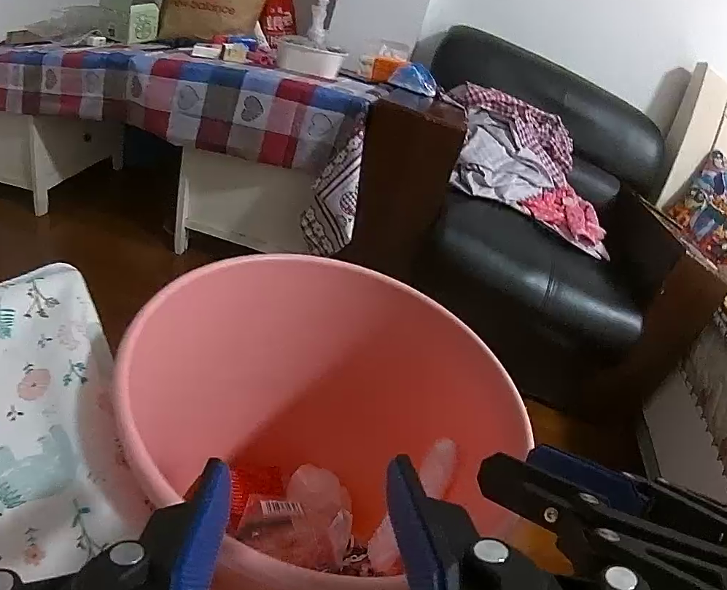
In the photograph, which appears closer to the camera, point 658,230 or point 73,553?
point 73,553

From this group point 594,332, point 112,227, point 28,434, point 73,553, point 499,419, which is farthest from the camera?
point 112,227

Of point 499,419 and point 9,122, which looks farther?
point 9,122

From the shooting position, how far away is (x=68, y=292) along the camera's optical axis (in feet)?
0.81

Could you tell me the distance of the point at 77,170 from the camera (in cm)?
124.0

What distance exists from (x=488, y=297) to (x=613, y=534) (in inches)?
32.71

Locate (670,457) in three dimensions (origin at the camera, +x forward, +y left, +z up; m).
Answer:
(0.870, -0.777, -0.362)

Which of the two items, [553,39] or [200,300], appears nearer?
[200,300]

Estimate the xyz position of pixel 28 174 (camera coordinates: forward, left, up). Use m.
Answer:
(1.063, 0.997, 0.414)

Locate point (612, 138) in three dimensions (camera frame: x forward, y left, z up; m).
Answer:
(1.172, -0.770, 0.501)

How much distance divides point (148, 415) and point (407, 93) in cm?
101.7

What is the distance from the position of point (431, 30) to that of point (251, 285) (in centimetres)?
139.7

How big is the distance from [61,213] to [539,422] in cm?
149.2

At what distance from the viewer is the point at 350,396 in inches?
13.98

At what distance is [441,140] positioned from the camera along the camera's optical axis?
2.648 feet

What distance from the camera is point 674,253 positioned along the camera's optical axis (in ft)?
2.74

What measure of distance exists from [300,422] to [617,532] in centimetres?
31.0

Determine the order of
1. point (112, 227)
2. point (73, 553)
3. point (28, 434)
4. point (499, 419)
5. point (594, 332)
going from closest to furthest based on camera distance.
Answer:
point (73, 553), point (28, 434), point (499, 419), point (594, 332), point (112, 227)

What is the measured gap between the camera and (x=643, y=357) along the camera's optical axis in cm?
92.8

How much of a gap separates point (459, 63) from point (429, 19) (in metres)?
0.28

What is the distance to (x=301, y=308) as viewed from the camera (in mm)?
315

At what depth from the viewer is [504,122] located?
3.641ft

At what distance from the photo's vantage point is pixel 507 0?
1.21 meters
